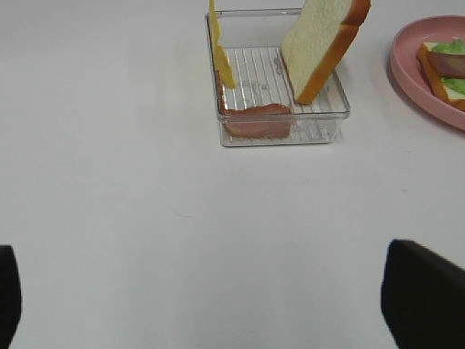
Operator: If a robot that mixes up left and right were told to grab the one on the left in this view, which of the bread slice near (315,44) or the yellow cheese slice near (219,56) would it grab?
Robot: the bread slice
Operator: Rotate this picture by 180°. Which side is the yellow cheese slice near (219,56) on relative to the bread slice near (315,44), right or left?
Robot: right
